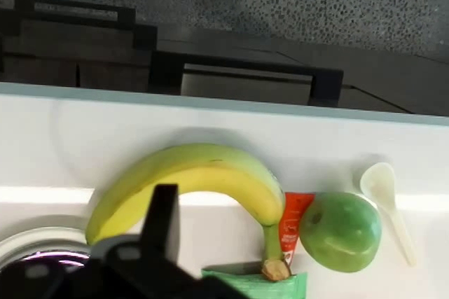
Picture a shutter sliding up over the image from the bottom. Which gets covered first: the green apple or the green packet near (279, 295)?
the green packet
In a horizontally flipped copy of this photo, which side of the banana would the green packet near (279, 295) be on: left or right?
left
Sweeping upward from the bottom border of the picture, would the green apple be reached after the banana?
no
Would it be a mistake to describe the banana as being to the right of the green packet near (279, 295) in this photo?
yes
Which way should the green apple slide to get closer to the centre of the photo, right or left?
left
Measuring sideways from the green apple, which edge of the frame, right or left, could a ruler reach in the shortest distance?
right
